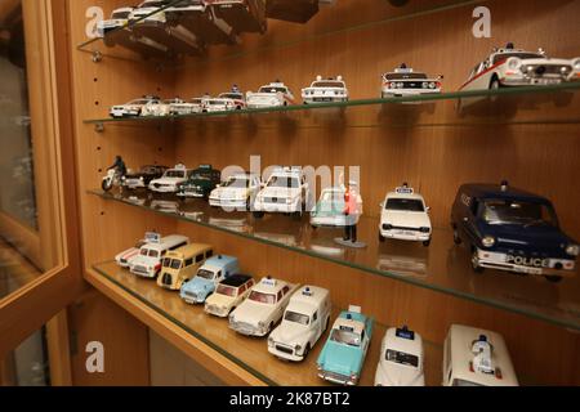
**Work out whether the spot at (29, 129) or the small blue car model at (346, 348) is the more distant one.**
I think the spot at (29, 129).

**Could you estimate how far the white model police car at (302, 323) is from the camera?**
It's 11.1 in away.

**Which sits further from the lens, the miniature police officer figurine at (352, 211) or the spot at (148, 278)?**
The spot at (148, 278), by depth.

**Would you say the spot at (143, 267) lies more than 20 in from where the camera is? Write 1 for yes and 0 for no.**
0

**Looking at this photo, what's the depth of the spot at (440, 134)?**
11.1 in, roughly.

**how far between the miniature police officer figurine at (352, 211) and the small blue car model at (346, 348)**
I get 3.7 in.

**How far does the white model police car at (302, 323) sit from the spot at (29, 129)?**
I'd say 14.0 in.

